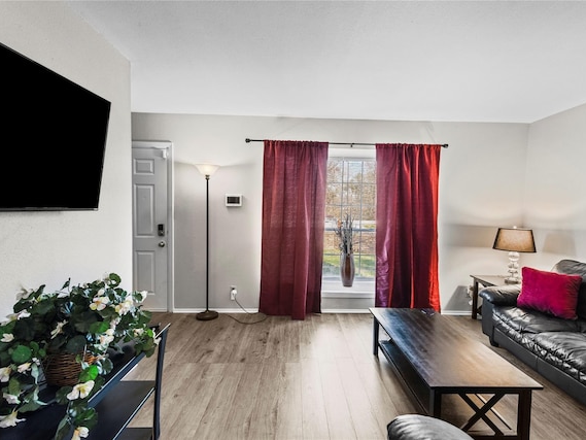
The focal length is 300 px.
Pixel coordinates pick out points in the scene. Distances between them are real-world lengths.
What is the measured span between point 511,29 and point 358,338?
2.88m

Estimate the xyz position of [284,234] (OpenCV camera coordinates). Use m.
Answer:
(-0.10, 0.18, 3.81)

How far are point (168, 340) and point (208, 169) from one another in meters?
1.91

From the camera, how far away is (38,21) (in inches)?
62.6

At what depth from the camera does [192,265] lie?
3.93 meters

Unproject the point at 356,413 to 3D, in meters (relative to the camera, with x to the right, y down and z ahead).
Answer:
(0.43, 1.30, 2.02)

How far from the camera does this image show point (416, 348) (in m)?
2.06

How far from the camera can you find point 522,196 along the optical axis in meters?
3.92

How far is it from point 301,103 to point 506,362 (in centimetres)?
290

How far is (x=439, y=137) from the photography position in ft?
12.8

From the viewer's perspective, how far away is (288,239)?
3.81m

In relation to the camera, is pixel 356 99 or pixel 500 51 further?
pixel 356 99

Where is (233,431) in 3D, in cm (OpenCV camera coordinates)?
(-36, 130, 188)

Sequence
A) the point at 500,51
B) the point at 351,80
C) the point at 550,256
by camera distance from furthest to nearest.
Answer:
the point at 550,256, the point at 351,80, the point at 500,51

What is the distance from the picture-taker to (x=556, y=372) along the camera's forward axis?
2.16 meters

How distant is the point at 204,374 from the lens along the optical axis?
252 centimetres

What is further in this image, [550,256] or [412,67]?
[550,256]

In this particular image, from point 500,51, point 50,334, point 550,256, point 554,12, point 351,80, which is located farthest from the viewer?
point 550,256

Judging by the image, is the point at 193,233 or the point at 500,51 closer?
the point at 500,51

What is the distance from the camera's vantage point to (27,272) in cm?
152

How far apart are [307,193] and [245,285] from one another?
1.44 metres

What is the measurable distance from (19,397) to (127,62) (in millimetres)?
2320

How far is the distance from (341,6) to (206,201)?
2746 millimetres
